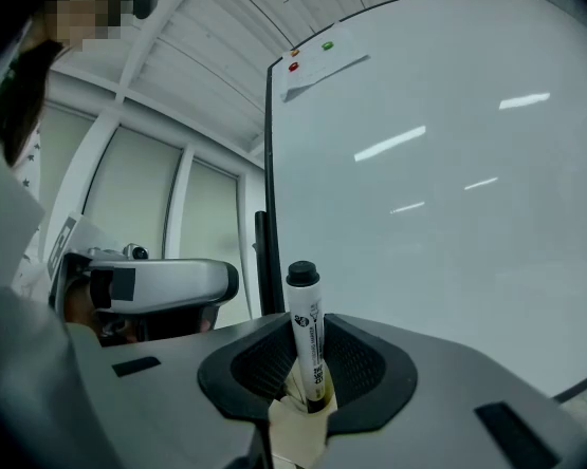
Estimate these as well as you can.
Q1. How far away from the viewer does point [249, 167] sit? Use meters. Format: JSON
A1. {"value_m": 1.554}

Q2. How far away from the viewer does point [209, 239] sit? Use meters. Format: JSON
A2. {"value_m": 1.260}

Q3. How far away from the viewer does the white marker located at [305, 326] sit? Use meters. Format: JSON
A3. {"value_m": 0.091}

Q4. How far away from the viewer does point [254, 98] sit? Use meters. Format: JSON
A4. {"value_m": 0.973}

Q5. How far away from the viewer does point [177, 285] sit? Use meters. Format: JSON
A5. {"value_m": 0.081}

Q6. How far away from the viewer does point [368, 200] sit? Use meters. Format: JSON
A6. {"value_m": 0.154}

